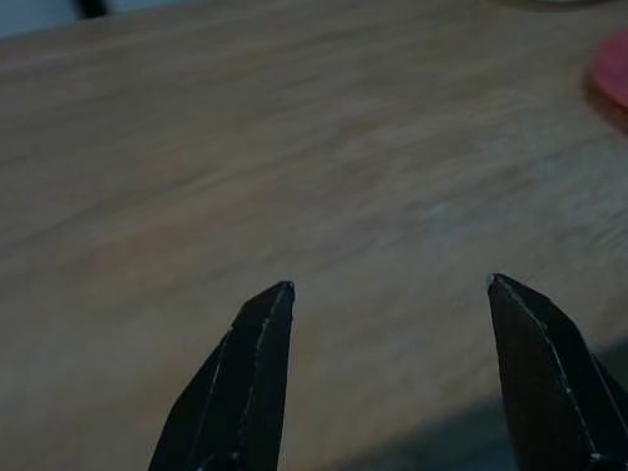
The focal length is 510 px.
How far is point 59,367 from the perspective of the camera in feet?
0.75

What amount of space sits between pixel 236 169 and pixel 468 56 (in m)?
0.21

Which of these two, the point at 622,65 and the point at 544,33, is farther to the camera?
the point at 544,33

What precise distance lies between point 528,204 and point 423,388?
0.12 m

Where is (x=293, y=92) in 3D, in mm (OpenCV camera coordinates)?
(-15, -110, 393)

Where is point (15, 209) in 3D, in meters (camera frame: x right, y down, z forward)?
(-0.181, -0.016, 0.326)

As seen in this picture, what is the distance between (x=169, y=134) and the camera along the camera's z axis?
370 millimetres

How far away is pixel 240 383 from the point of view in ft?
0.25

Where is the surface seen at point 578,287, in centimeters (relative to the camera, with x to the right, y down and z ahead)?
(11.7, 2.3, 22.0)

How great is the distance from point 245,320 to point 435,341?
139mm

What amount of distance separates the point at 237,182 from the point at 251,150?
0.03 metres

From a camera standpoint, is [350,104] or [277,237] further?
[350,104]

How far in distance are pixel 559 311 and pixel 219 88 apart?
373mm

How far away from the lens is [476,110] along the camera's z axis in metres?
0.34

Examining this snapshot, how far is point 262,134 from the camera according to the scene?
35.3 cm

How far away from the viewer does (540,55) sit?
15.05 inches

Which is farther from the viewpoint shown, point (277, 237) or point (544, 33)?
point (544, 33)

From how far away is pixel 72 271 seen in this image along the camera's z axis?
276 millimetres

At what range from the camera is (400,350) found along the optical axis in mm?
211

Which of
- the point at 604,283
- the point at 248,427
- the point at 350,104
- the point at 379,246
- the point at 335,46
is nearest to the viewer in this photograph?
the point at 248,427

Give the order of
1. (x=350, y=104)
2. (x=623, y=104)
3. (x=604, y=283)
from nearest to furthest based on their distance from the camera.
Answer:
(x=604, y=283)
(x=623, y=104)
(x=350, y=104)

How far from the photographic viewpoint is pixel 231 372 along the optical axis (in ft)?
0.26

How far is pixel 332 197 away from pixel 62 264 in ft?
0.49
